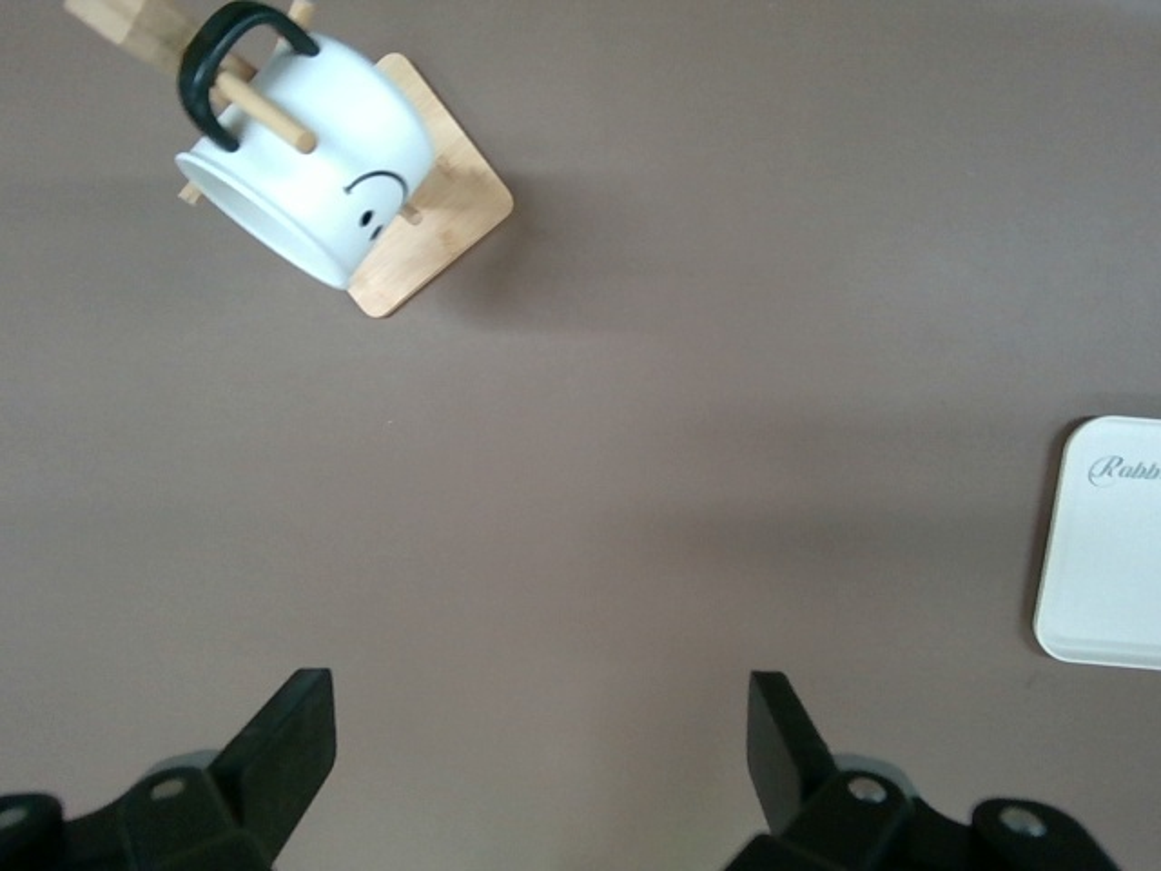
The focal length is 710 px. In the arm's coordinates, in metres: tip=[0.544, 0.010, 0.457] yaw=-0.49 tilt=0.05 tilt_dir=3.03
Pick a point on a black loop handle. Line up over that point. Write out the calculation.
Black loop handle: at (211, 40)
Where the gripper would land: (598, 457)
Offset right in the image ≈ -0.145 m
Offset up in the image ≈ 0.216 m
Image right, in the arm's axes = (cos(yaw), sin(yaw)) = (cos(-0.49), sin(-0.49)) = (0.882, -0.471)
Image up, in the arm's axes = (-sin(yaw), cos(yaw)) = (0.471, 0.882)
Move = offset right × image right + offset up × image up = -0.145 × (0.882, -0.471) + 0.216 × (0.471, 0.882) = (-0.026, 0.259) m
Target = tip + move = (0.544, 0.010) + (-0.026, 0.259) = (0.518, 0.269) m
Length of the move = √((-0.026)² + 0.259²) = 0.260 m
Already lined up (within 0.02 m)? 0.260 ≥ 0.02, so no
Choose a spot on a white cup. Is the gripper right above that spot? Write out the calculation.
White cup: at (316, 207)
Where the gripper would land: (598, 457)
Offset right in the image ≈ -0.117 m
Offset up in the image ≈ 0.155 m
Image right, in the arm's axes = (cos(yaw), sin(yaw)) = (cos(-0.49), sin(-0.49)) = (0.882, -0.471)
Image up, in the arm's axes = (-sin(yaw), cos(yaw)) = (0.471, 0.882)
Move = offset right × image right + offset up × image up = -0.117 × (0.882, -0.471) + 0.155 × (0.471, 0.882) = (-0.030, 0.192) m
Target = tip + move = (0.544, 0.010) + (-0.030, 0.192) = (0.514, 0.202) m
Length of the move = √((-0.030)² + 0.192²) = 0.194 m
Lined up (within 0.02 m)? 0.194 ≥ 0.02, so no
